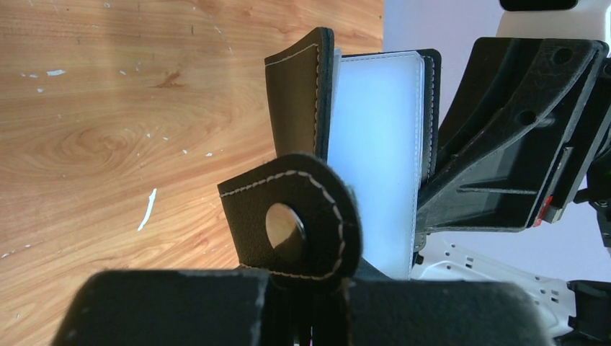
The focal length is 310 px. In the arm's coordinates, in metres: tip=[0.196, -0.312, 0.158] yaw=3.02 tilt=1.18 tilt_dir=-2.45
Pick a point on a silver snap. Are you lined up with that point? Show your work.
Silver snap: at (283, 223)
Going straight down, the gripper lands at: (131, 181)
Offset right in the image ≈ -0.066 m, ignoring height (the point only appears right of the landing spot because of the viewpoint)
Offset up in the image ≈ 0.018 m, ignoring height (the point only appears below the landing spot because of the viewpoint)
Image right, in the arm's axes = (cos(yaw), sin(yaw)) = (cos(3.02), sin(3.02)) = (-0.993, 0.121)
Image up, in the arm's axes = (-sin(yaw), cos(yaw)) = (-0.121, -0.993)
Move = offset right * image right + offset up * image up = -0.066 * (-0.993, 0.121) + 0.018 * (-0.121, -0.993) = (0.063, -0.026) m
New position = tip + move = (0.196, -0.312) + (0.063, -0.026) = (0.259, -0.338) m
Length of the move = sqrt(0.063^2 + (-0.026)^2) = 0.068 m
Lined up (within 0.02 m)? 0.068 >= 0.02, so no
